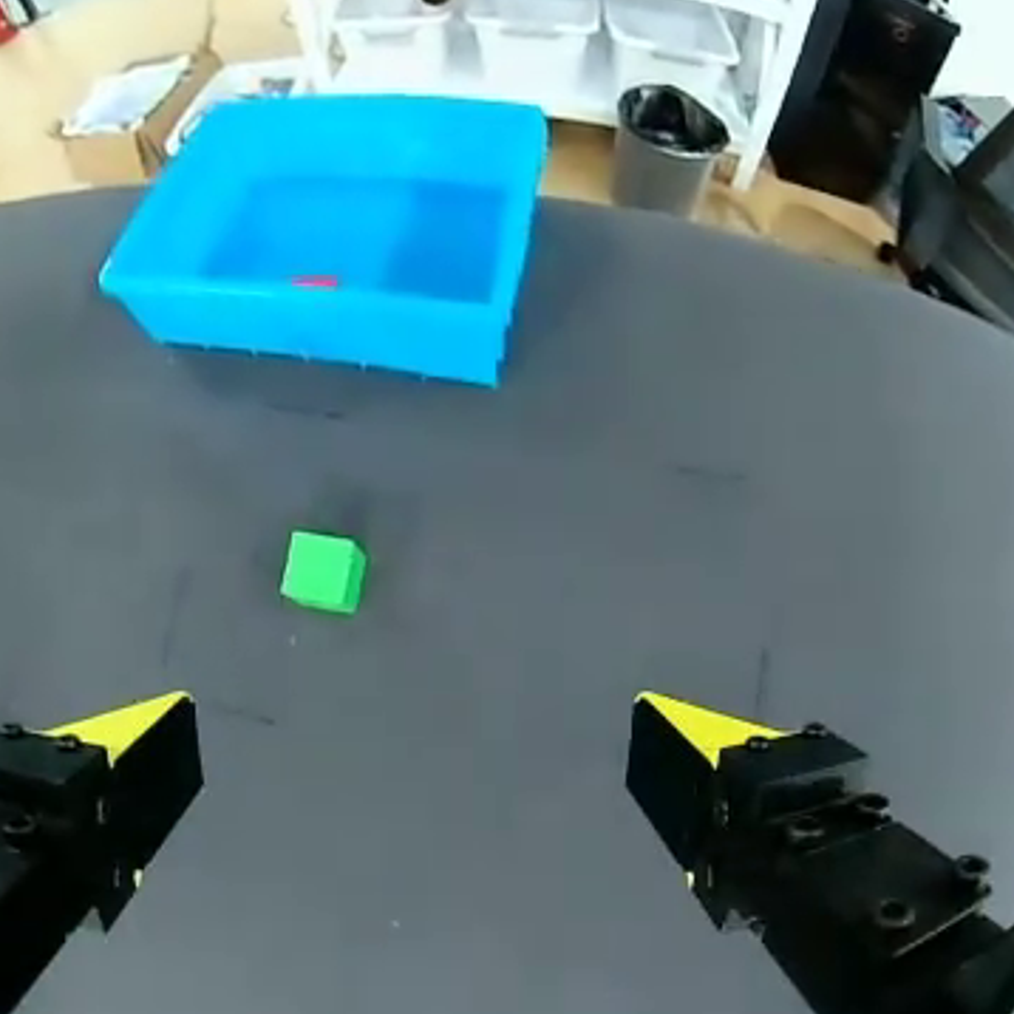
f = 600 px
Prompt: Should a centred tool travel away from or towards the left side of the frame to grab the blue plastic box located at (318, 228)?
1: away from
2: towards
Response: 2

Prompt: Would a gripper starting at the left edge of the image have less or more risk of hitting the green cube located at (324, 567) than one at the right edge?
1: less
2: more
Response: 2

